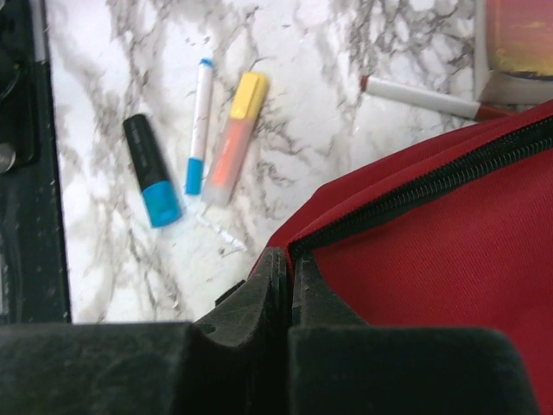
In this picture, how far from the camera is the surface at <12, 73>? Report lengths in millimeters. around 388 millimeters
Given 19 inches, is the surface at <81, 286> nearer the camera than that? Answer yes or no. yes
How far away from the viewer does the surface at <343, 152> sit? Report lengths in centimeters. around 29.9 centimeters
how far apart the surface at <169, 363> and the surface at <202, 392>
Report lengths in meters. around 0.010 meters
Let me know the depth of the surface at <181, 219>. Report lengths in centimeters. around 32.7 centimeters
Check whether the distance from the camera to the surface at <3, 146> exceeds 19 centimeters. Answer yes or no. yes
